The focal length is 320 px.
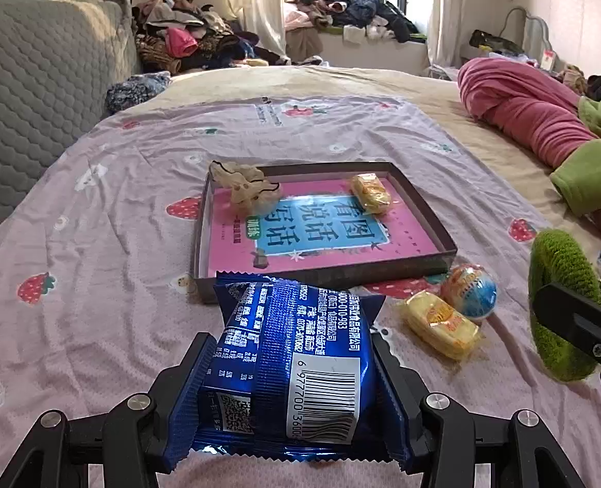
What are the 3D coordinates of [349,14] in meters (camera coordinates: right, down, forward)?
(0.455, -2.060, 2.288)

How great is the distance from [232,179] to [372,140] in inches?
13.72

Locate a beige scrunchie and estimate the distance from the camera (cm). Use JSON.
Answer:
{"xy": [245, 183], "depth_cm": 40.4}

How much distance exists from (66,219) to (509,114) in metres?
1.110

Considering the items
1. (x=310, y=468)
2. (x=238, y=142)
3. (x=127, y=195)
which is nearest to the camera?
(x=310, y=468)

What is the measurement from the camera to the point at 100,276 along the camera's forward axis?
330 mm

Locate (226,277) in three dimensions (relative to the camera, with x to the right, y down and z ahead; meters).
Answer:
(-0.031, 0.014, 0.130)

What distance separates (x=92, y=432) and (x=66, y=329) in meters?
0.283

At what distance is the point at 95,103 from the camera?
0.896m

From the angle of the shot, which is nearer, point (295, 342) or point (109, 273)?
point (295, 342)

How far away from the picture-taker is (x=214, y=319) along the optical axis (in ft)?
0.996

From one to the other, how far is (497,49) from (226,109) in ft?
9.750

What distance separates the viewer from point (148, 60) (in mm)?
1362

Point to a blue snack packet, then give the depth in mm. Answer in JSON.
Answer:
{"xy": [297, 363], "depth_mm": 93}

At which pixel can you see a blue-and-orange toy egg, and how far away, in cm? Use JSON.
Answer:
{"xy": [469, 291], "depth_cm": 27.8}

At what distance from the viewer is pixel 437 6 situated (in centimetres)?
207.3

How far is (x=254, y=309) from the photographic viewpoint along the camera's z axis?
0.347 ft

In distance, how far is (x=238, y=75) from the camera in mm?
1281

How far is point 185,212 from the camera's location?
0.443m

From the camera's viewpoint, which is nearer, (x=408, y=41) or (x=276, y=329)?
(x=276, y=329)

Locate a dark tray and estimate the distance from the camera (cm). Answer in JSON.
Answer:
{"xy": [431, 234], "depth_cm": 40.1}

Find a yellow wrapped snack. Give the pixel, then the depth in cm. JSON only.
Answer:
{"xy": [441, 324], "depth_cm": 26.4}
